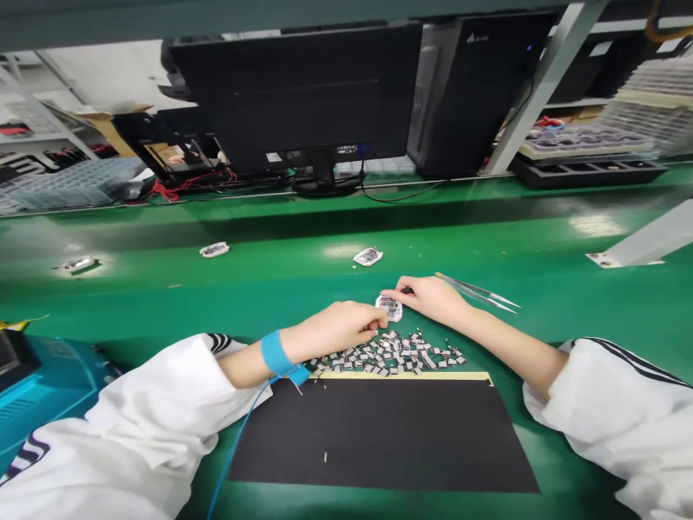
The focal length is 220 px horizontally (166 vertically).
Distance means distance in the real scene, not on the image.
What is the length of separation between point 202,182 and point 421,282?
0.687 m

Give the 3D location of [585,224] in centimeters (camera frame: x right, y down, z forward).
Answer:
(49.2, -9.7, 46.0)

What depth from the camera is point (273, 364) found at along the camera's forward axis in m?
0.202

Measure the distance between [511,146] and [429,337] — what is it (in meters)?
0.640

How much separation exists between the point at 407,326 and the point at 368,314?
0.285ft

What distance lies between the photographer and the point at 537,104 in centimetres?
47.5

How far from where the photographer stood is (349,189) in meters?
0.634

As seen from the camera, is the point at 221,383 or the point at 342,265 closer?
the point at 221,383

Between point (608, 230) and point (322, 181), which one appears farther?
point (322, 181)

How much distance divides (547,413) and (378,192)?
643mm

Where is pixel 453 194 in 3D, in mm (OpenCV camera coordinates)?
(300, -244, 634)

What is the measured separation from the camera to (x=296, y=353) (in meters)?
0.207

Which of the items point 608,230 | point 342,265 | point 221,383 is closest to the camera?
point 221,383

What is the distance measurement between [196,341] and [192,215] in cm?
68.8

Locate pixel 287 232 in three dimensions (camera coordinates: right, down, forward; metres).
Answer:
(-0.206, -0.129, 0.794)

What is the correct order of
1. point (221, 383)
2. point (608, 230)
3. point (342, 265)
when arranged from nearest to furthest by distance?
point (221, 383), point (342, 265), point (608, 230)

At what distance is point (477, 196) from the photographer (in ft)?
2.144

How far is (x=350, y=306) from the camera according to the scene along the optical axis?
24.8 centimetres

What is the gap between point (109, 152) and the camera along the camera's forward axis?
1.980 m

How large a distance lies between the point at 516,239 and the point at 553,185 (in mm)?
301

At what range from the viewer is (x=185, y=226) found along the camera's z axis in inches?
29.13

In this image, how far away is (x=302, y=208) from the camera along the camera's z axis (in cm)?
67.8
